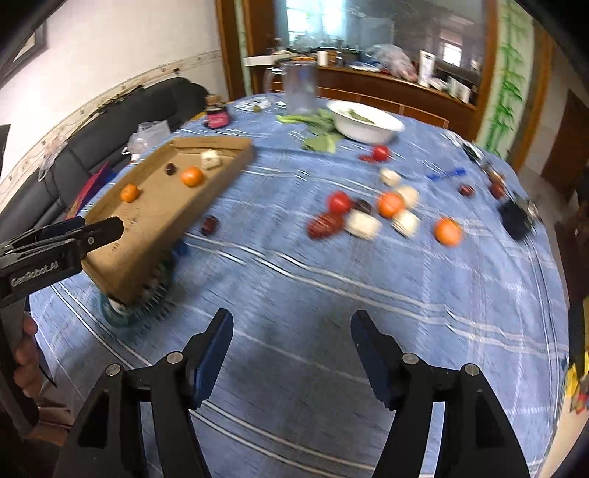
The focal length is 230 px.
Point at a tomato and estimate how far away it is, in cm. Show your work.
Position in the image: (338, 201)
Edge pixels: (327, 202), (352, 202)
Apparent span = 352 − 327 = 25 px
Physical span ≈ 2.9 cm
Depth = focal length × physical span / apparent span = 230 × 2.9 / 25 = 26.7 cm
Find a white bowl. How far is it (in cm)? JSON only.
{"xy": [385, 135], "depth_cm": 34.8}
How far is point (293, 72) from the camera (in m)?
0.371
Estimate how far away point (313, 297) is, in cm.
20.3
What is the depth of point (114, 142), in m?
0.796
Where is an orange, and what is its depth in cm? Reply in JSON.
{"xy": [389, 203], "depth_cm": 24.5}
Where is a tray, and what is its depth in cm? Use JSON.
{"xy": [166, 208], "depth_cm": 28.9}
